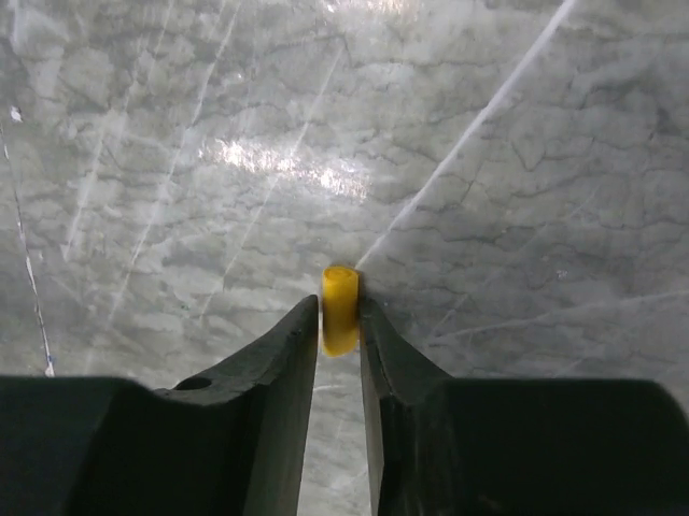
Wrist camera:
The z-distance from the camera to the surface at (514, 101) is 11 centimetres.
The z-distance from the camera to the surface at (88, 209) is 17 centimetres.
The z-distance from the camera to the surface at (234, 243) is 16 centimetres.
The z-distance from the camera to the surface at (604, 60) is 10 centimetres.
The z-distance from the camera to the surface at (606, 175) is 11 centimetres.
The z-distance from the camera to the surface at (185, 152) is 15 centimetres.
